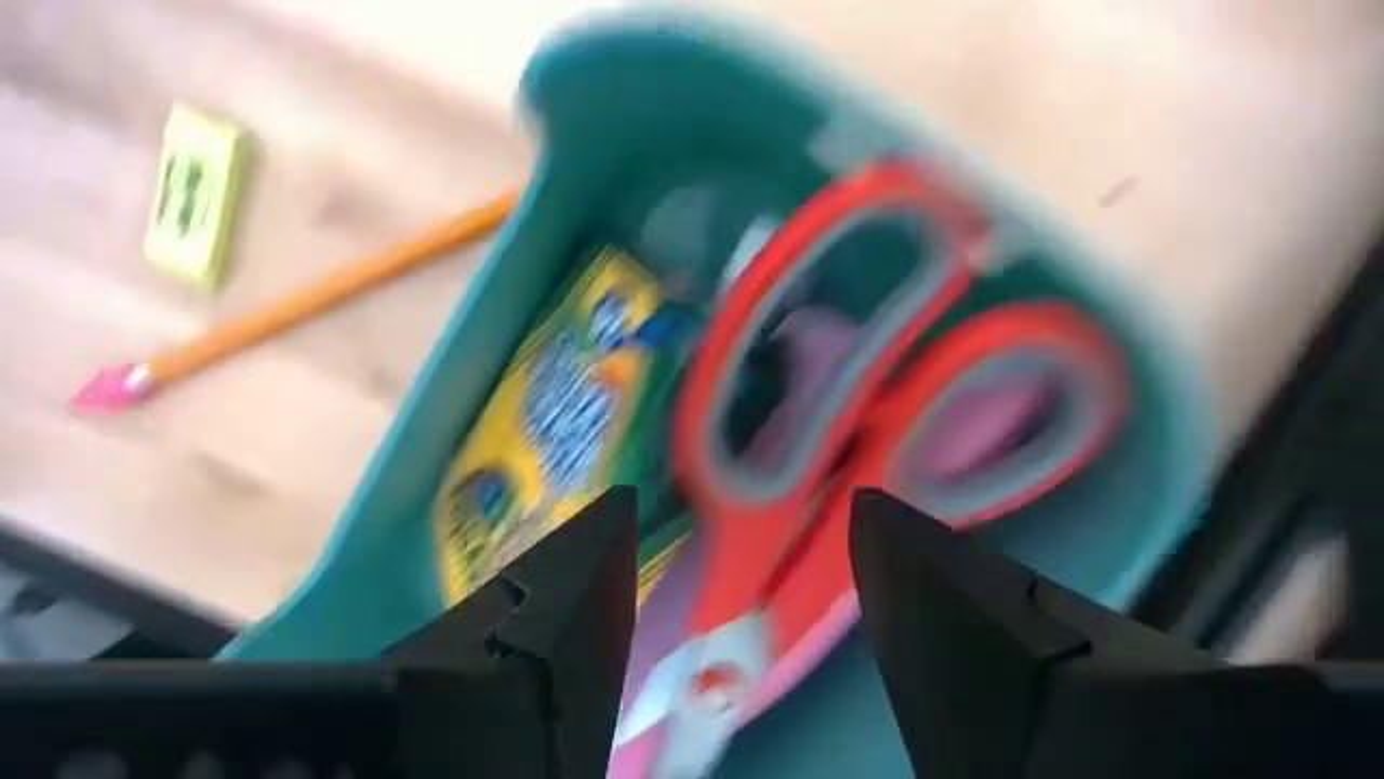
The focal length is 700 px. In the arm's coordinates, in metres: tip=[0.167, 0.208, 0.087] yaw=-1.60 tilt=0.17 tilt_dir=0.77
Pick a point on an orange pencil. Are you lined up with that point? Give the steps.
Orange pencil: at (126, 381)
Spot straight below the gripper: (764, 375)
Gap right in the picture ≈ -0.208 m
Gap up in the picture ≈ -0.007 m
Picture right, in the arm's axes = (cos(yaw), sin(yaw)) = (cos(-1.60), sin(-1.60)) = (-0.029, -1.000)
Picture up, in the arm's axes = (-sin(yaw), cos(yaw)) = (1.000, -0.029)
Move = gap right * picture right + gap up * picture up = -0.208 * (-0.029, -1.000) + (-0.007) * (1.000, -0.029) = (-0.001, 0.208) m
Goal = tip + move = (0.167, 0.208) + (-0.001, 0.208) = (0.166, 0.416) m
Length of the move = sqrt((-0.001)^2 + 0.208^2) = 0.208 m
Lined up (within 0.02 m)? 0.208 >= 0.02, so no
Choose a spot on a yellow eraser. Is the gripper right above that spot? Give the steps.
Yellow eraser: at (204, 141)
Spot straight below the gripper: (764, 375)
Gap right in the picture ≈ -0.167 m
Gap up in the picture ≈ 0.067 m
Picture right, in the arm's axes = (cos(yaw), sin(yaw)) = (cos(-1.60), sin(-1.60)) = (-0.029, -1.000)
Picture up, in the arm's axes = (-sin(yaw), cos(yaw)) = (1.000, -0.029)
Move = gap right * picture right + gap up * picture up = -0.167 * (-0.029, -1.000) + 0.067 * (1.000, -0.029) = (0.072, 0.165) m
Goal = tip + move = (0.167, 0.208) + (0.072, 0.165) = (0.239, 0.373) m
Length of the move = sqrt(0.072^2 + 0.165^2) = 0.180 m
Lined up (within 0.02 m)? 0.180 >= 0.02, so no
